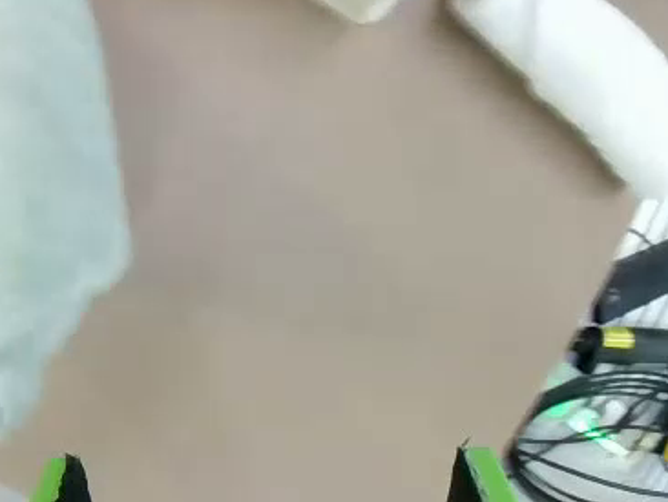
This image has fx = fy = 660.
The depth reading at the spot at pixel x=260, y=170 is 0.40m.
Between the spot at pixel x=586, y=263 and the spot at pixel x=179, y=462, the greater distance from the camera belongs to the spot at pixel x=586, y=263.
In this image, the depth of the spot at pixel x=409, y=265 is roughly 0.45m.
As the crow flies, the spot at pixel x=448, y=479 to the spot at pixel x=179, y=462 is 0.21m.
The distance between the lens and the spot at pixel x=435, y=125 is 0.44m.
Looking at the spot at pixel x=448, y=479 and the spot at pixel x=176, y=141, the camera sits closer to the spot at pixel x=176, y=141.
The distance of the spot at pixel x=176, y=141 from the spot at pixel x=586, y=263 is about 0.33m.
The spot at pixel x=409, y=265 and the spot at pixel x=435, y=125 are 0.10m apart.
